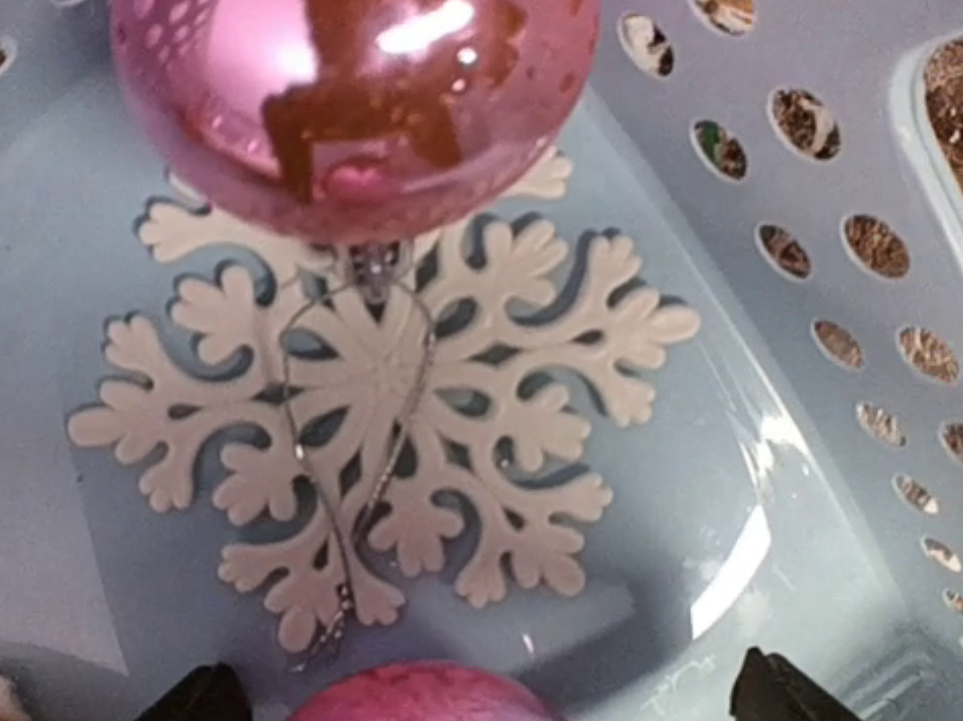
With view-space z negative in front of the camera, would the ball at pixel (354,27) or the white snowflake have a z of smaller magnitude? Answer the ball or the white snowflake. The ball
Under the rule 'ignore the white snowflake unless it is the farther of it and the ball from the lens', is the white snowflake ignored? No
